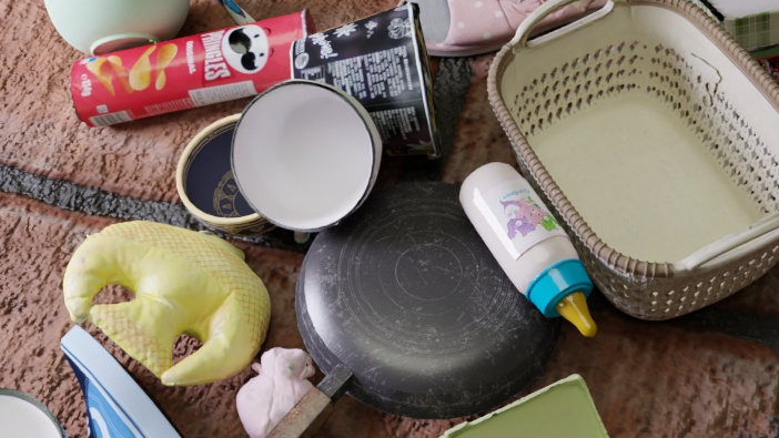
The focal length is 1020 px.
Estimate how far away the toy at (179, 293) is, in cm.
81.6
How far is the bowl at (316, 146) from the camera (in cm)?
78.8
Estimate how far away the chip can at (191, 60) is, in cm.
96.6
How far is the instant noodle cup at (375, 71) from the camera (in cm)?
86.6
